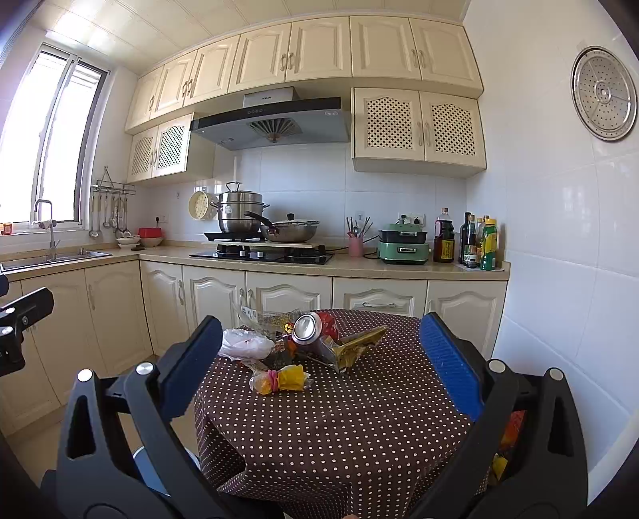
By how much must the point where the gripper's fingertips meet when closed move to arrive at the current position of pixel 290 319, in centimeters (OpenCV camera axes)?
(-7.5, 14.2, 44.8)

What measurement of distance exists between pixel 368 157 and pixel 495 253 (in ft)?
2.560

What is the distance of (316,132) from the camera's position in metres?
1.367

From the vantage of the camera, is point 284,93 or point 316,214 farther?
point 316,214

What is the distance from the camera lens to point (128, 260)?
3.770 feet

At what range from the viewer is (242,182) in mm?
1663

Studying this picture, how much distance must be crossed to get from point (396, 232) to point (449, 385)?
1.050 metres

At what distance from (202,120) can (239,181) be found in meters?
0.568

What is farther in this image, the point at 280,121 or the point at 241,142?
the point at 241,142

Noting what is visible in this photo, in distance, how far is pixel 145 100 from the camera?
4.409ft

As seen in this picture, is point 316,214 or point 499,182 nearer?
point 499,182

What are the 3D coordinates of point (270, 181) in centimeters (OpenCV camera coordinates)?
(-34.9, -44.7, 162.3)

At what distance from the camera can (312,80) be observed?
3.662 ft

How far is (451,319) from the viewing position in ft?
3.062

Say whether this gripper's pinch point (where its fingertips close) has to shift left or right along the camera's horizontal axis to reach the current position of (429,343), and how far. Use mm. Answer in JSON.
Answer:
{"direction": "right", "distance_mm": 48}

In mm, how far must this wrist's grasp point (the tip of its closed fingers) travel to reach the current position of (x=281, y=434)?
230

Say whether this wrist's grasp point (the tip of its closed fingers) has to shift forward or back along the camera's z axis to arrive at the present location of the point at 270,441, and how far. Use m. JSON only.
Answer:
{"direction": "forward", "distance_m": 0.095}

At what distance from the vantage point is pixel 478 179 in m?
1.178

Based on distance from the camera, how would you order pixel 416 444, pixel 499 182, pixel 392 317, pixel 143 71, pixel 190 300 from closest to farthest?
pixel 416 444, pixel 392 317, pixel 499 182, pixel 190 300, pixel 143 71

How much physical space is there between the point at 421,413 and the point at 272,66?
1596 millimetres

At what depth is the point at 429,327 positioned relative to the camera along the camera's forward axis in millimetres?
101

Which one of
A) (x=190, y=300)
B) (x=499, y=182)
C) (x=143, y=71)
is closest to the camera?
(x=499, y=182)

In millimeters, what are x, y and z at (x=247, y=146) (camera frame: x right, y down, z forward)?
(-527, -708, 1596)

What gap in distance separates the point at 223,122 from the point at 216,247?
0.821m

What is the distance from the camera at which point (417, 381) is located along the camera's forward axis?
0.346 metres

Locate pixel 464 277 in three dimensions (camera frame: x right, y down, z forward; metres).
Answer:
(0.604, 0.132, 0.912)

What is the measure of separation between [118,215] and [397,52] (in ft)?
7.486
